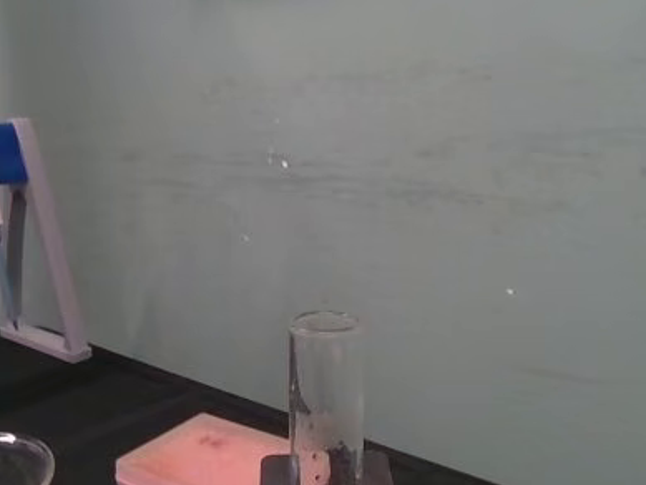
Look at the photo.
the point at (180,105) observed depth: 101.4 centimetres.
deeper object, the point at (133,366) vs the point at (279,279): The point at (279,279).
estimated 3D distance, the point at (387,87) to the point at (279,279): 32.3 centimetres.
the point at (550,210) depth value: 69.7 centimetres.
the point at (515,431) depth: 76.9 centimetres.
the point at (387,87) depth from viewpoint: 78.8 centimetres.
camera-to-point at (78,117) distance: 118.7 centimetres.
